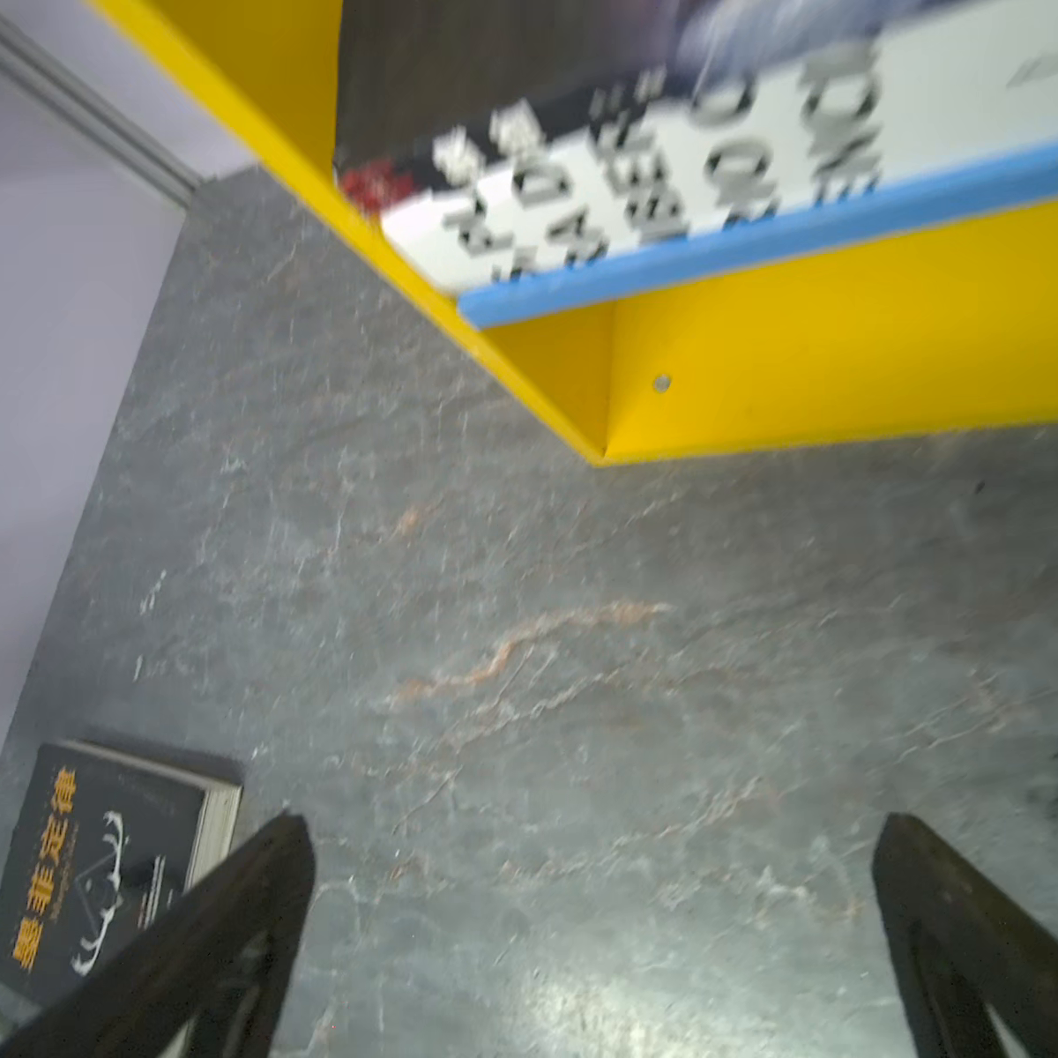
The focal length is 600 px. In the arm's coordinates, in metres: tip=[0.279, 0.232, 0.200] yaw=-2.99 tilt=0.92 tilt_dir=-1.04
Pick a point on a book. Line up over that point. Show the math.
Book: pixel (632, 126)
Going straight down, the gripper lands at: (781, 786)
Error right in the image ~ 0.012 m (as if seen from straight overhead; perspective puts the point's pixel left of the landing spot)
Error up in the image ~ 0.146 m
Image right, in the arm's axes = (cos(yaw), sin(yaw)) = (cos(-2.99), sin(-2.99)) = (-0.989, -0.151)
Image up, in the arm's axes = (-sin(yaw), cos(yaw)) = (0.151, -0.989)
Move = error right * image right + error up * image up = 0.012 * (-0.989, -0.151) + 0.146 * (0.151, -0.989) = (0.010, -0.146) m
Goal = tip + move = (0.279, 0.232) + (0.010, -0.146) = (0.289, 0.086) m
Distance to move = sqrt(0.010**2 + (-0.146)**2) = 0.146 m
Lined up already (within 0.02 m)? 0.146 >= 0.02, so no
